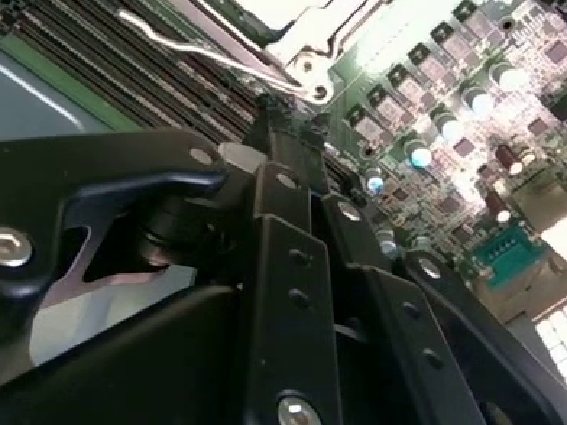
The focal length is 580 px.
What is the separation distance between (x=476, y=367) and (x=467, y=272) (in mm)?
165

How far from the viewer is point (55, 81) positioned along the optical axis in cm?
20.0

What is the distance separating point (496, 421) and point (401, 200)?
14.7cm

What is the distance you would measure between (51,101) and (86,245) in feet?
0.40

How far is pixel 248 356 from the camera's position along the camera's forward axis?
0.230 feet

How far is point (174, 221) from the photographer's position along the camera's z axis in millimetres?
111

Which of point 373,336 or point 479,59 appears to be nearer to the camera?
point 373,336

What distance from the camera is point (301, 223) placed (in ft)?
0.36

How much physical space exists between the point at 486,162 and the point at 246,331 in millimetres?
180

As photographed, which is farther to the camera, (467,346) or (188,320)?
(467,346)

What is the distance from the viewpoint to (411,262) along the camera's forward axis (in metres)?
0.12

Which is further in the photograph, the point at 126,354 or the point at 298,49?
the point at 298,49

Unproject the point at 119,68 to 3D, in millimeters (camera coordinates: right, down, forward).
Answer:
(-58, -51, 197)

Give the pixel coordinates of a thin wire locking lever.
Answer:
[191, 49]

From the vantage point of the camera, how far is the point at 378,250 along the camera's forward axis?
117 millimetres

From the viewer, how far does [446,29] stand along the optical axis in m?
0.20

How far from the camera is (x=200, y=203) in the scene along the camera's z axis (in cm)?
11.2

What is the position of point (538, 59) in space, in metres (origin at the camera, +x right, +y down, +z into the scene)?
(0.091, -0.055, 0.208)
